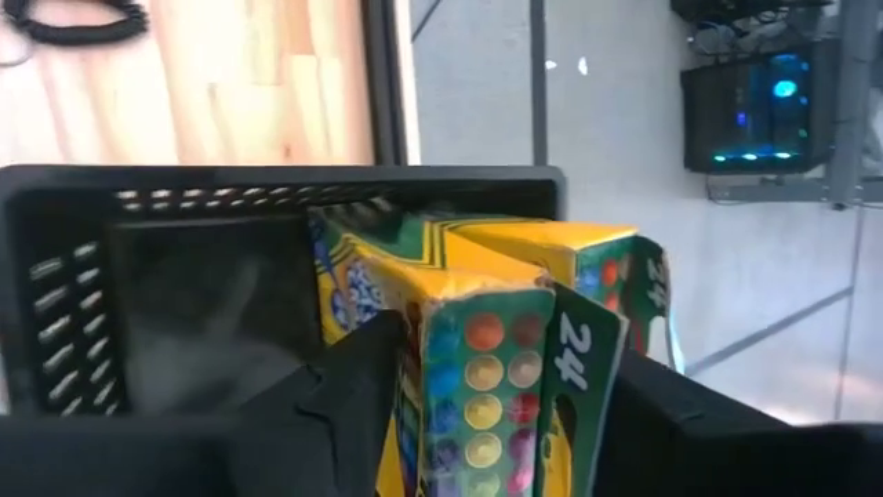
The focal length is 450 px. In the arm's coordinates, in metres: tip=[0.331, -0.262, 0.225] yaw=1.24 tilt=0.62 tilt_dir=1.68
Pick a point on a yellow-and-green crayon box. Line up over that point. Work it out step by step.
Yellow-and-green crayon box: at (482, 361)
Going straight down, the gripper lands at: (267, 247)
Offset right in the image ≈ -0.017 m, ignoring height (the point only appears right of the landing spot because of the viewpoint)
Offset up in the image ≈ 0.001 m
Image right, in the arm's axes = (cos(yaw), sin(yaw)) = (cos(1.24), sin(1.24)) = (0.325, 0.946)
Image up, in the arm's axes = (-sin(yaw), cos(yaw)) = (-0.946, 0.325)
Move = offset right * image right + offset up * image up = -0.017 * (0.325, 0.946) + 0.001 * (-0.946, 0.325) = (-0.006, -0.016) m
Goal = tip + move = (0.331, -0.262) + (-0.006, -0.016) = (0.325, -0.278) m
Distance to move = sqrt((-0.006)^2 + (-0.016)^2) = 0.017 m
Lined up already (within 0.02 m)? 0.017 < 0.02, so yes
